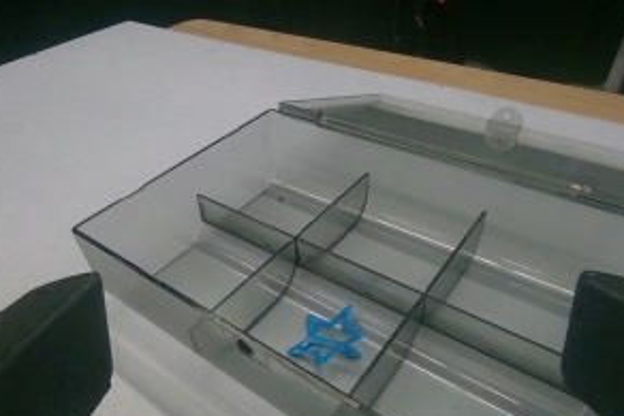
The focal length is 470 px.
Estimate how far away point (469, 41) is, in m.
1.810
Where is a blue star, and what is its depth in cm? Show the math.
Position in the image: (317, 346)
Edge pixels: (296, 344), (361, 330)
Size in pixels = √((361 - 296)² + (344 - 330)²) = 66 px
Physical size ≈ 2.6 cm
Distance = focal length × physical size / size in pixels = 470 × 2.6 / 66 = 18.5 cm
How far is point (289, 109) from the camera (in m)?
0.247
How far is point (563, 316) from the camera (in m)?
0.187
